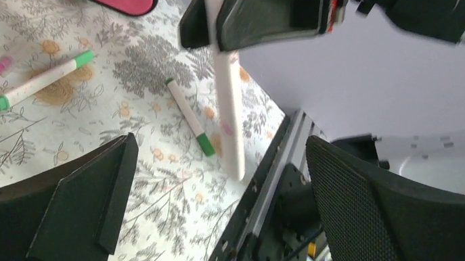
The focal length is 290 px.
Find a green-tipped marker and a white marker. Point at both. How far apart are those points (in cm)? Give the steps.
Green-tipped marker: pixel (197, 128), depth ≈ 38.5 cm
White marker: pixel (49, 76), depth ≈ 28.3 cm
Difference across the image ≈ 14.8 cm
Depth difference = 38.5 - 28.3 = 10.2 cm
Total distance = sqrt(difference across the image^2 + depth difference^2) = sqrt(14.8^2 + 10.2^2) = 18.0 cm
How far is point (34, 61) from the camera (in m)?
0.294
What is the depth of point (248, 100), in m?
0.541
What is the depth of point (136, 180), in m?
0.290
